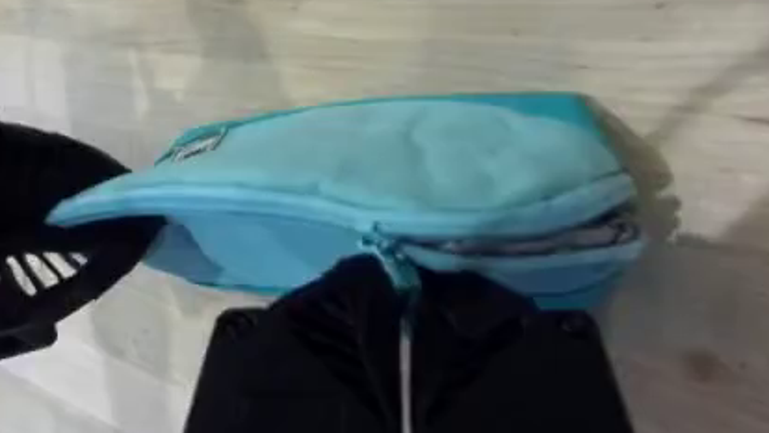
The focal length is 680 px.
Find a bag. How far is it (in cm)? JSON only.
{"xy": [530, 212], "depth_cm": 20.1}
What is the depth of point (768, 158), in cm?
21.7
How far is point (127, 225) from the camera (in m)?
0.261
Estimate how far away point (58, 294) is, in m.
0.244
